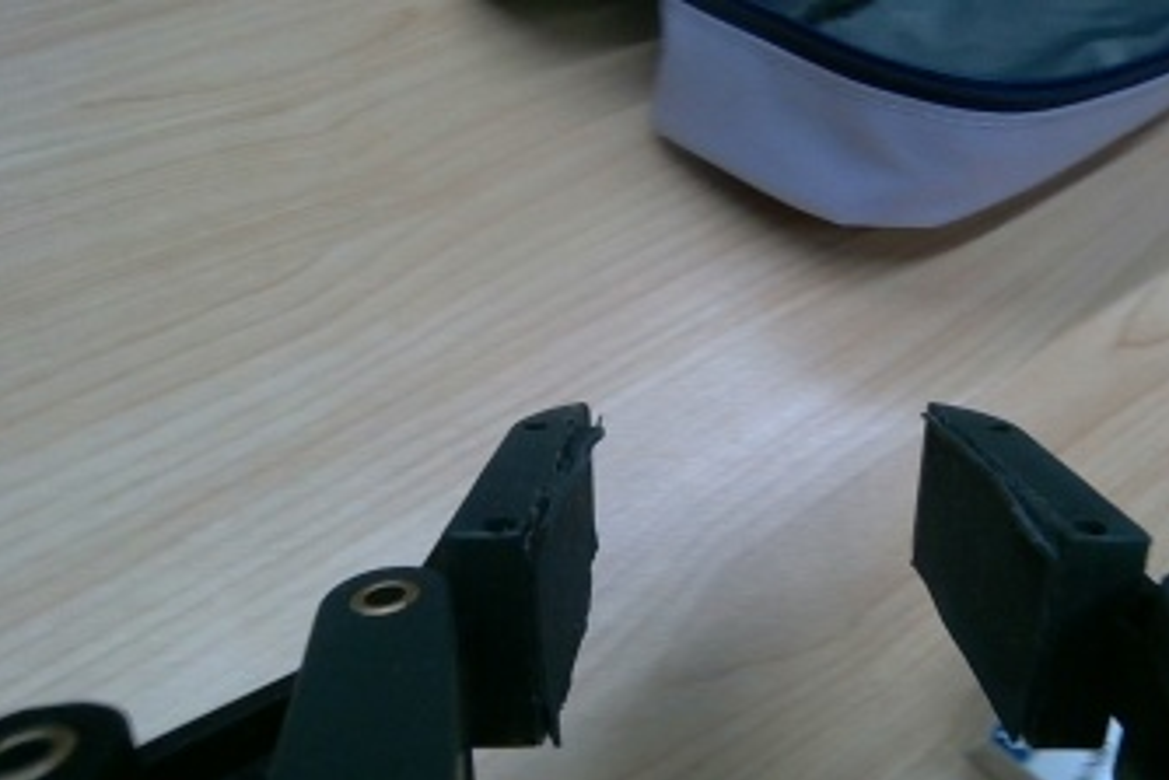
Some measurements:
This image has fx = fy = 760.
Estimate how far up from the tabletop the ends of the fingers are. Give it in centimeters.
The drop is 3.4 cm.
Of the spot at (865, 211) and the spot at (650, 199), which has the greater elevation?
It's the spot at (865, 211).
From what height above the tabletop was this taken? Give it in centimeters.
The camera is at 13.2 cm.
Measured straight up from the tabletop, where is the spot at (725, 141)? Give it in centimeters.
It's 2.0 cm up.
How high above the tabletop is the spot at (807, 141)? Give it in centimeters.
It's 3.1 cm up.
